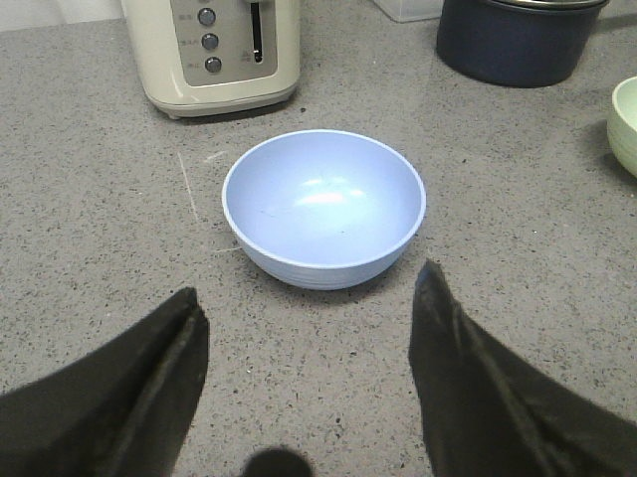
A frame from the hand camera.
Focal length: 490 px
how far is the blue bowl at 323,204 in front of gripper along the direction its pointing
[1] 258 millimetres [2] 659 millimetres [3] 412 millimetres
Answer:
[1]
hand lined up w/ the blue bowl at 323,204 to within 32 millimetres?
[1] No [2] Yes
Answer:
[1]
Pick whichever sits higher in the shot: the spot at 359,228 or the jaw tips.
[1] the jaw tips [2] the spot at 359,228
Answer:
[2]
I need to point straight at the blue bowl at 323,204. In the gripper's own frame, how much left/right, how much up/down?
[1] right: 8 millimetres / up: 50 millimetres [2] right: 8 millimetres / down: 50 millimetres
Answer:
[2]
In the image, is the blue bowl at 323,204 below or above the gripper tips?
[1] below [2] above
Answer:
[2]
